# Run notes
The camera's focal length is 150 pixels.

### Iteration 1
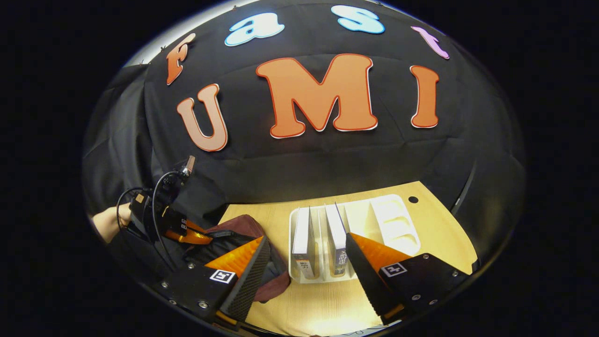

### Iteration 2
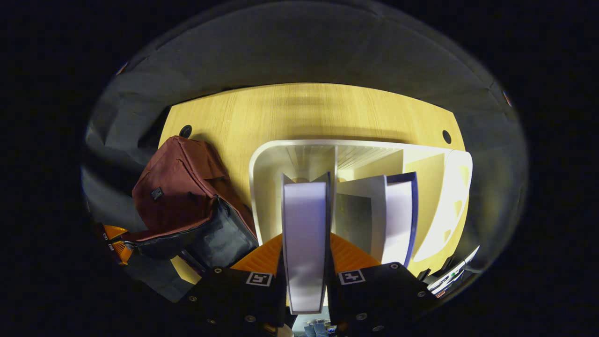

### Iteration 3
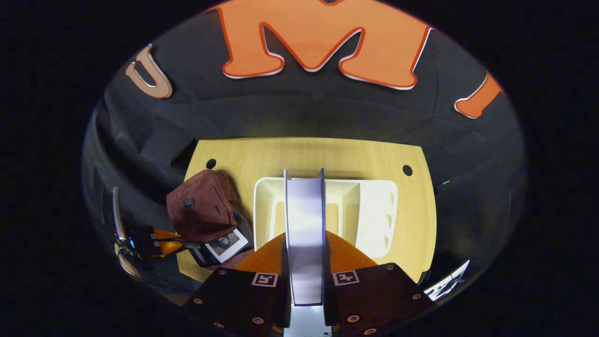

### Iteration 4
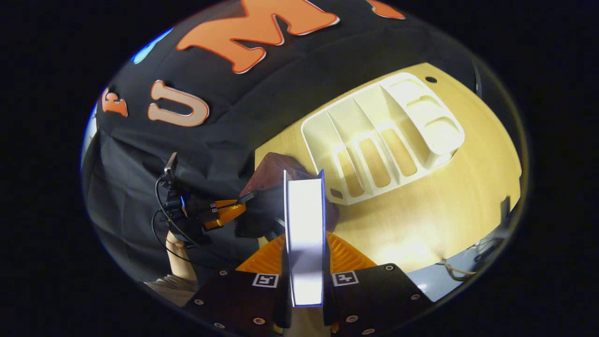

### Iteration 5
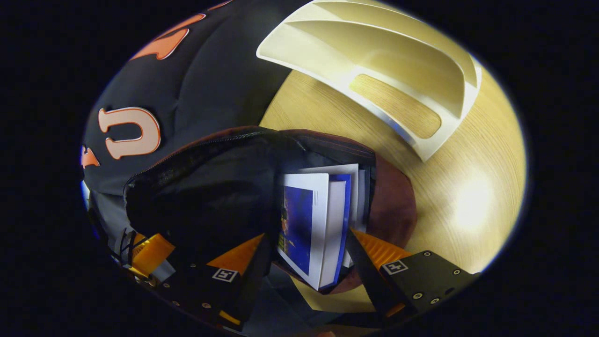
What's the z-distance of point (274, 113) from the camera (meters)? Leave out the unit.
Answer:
0.413
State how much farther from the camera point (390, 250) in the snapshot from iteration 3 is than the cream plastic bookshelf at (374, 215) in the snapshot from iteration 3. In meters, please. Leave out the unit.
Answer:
0.082
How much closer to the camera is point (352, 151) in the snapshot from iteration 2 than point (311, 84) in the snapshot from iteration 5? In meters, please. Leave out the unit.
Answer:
0.136
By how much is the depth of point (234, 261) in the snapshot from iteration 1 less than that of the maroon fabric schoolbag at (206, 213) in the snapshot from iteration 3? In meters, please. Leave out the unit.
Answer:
0.298
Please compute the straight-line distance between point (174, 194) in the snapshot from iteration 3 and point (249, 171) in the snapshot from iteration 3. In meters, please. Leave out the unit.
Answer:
0.323
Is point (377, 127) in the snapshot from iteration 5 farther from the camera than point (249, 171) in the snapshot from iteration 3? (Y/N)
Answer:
N
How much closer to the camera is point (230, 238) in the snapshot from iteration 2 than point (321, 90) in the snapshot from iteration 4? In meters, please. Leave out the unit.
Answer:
0.200
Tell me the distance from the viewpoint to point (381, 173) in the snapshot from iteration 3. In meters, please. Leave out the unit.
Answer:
0.519
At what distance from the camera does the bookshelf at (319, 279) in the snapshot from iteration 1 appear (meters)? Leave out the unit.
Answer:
0.369
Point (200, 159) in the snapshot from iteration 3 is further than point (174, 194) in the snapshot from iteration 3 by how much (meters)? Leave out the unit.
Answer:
0.176
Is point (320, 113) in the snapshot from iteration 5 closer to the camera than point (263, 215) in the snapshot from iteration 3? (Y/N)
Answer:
Y
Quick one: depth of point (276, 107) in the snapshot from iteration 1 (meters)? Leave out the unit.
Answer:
0.419
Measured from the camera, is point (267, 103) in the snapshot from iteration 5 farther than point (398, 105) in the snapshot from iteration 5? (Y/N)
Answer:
Y
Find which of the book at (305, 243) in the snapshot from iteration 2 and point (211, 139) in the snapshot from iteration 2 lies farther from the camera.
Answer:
point (211, 139) in the snapshot from iteration 2
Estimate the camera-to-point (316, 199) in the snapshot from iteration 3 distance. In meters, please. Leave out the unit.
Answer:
0.107
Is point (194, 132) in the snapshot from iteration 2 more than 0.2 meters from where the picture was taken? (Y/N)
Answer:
Y
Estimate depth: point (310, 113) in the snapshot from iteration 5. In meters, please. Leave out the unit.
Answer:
0.302
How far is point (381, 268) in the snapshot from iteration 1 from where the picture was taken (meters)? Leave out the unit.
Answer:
0.067
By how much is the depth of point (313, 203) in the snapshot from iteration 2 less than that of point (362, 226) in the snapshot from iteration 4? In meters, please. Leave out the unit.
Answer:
0.284
